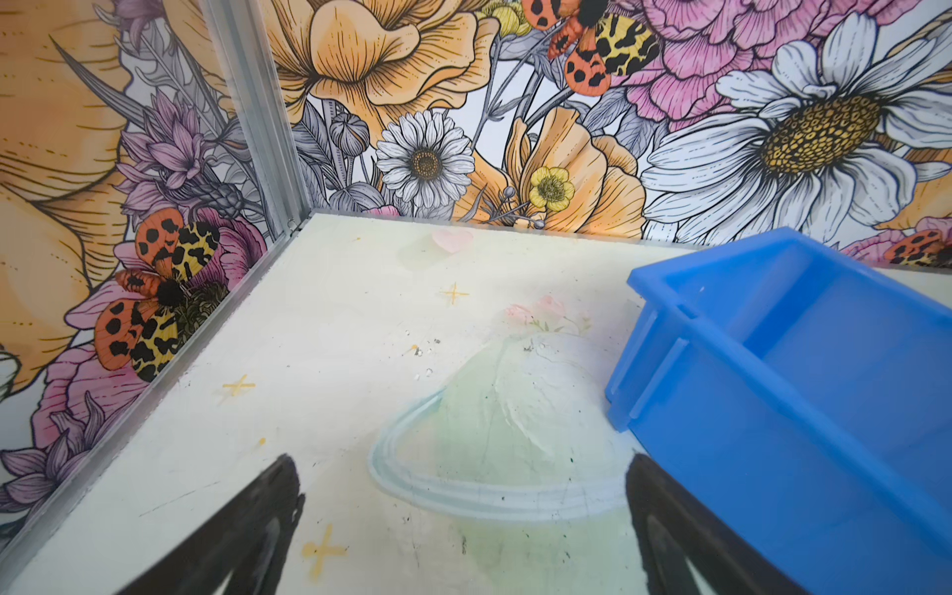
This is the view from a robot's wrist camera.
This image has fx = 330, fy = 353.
Fingertips: closer than 0.07 m to the blue bin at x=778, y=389? Yes or no?
No.
